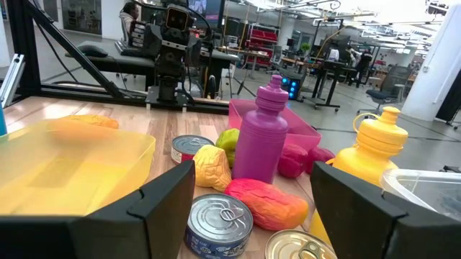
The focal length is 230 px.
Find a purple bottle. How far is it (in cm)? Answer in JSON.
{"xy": [264, 126], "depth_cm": 35.3}
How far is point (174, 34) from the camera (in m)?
0.517
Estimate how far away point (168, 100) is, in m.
0.723
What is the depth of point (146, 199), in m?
0.067
